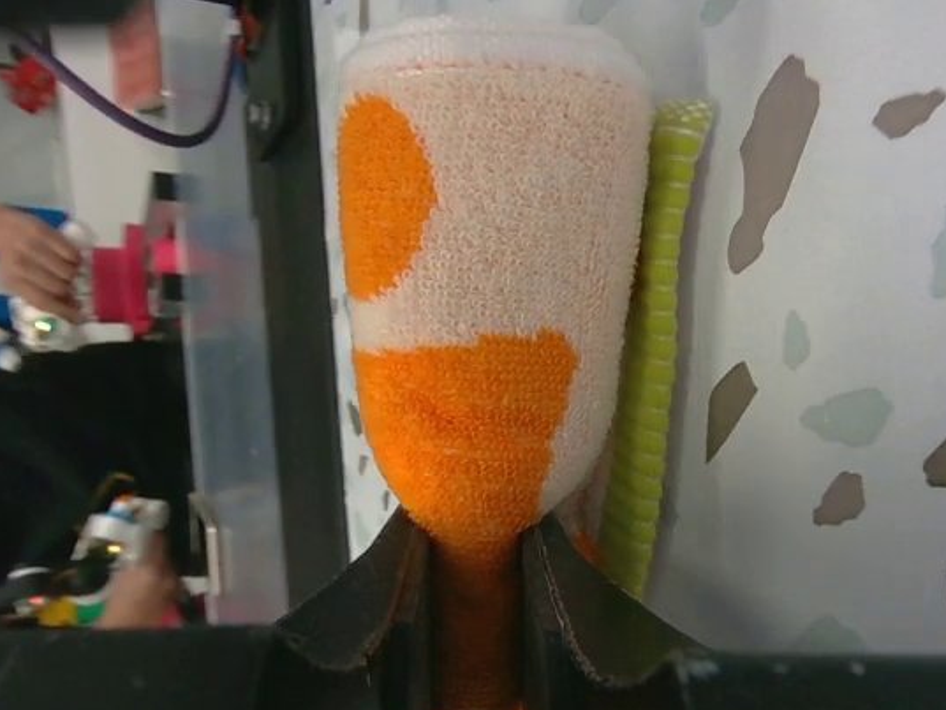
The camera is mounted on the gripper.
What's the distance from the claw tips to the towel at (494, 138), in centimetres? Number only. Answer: 7.8
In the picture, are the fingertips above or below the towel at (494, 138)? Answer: below
